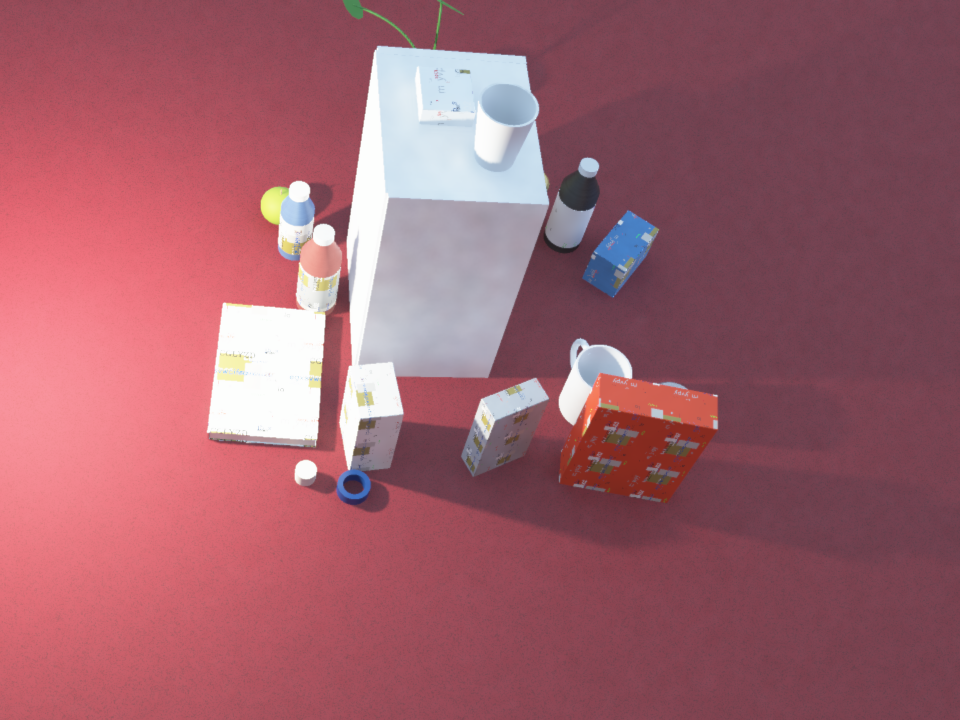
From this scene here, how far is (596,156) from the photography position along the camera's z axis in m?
2.204

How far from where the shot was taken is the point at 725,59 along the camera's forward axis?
7.918ft

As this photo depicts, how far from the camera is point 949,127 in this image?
7.957 ft

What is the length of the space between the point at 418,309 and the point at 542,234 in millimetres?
429

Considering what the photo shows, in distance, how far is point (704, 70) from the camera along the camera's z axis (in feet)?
7.822

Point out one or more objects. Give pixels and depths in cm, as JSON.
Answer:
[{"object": "box", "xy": [371, 416], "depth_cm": 164.3}, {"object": "cap", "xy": [305, 473], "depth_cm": 172.8}]

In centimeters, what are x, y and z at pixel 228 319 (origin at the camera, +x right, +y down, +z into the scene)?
(-38.1, -6.1, 184.6)

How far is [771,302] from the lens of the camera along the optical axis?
6.861 ft

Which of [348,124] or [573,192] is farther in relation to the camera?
[348,124]

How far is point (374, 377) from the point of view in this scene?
1677mm

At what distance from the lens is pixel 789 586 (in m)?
1.798

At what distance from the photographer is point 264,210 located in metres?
1.955

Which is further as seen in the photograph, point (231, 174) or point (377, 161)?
point (231, 174)

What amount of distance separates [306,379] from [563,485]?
415 millimetres

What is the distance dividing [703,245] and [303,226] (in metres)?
0.709

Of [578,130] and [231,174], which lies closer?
[231,174]

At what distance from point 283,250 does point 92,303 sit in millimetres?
304

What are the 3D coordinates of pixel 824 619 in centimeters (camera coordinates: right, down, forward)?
(50.3, 37.9, 177.9)
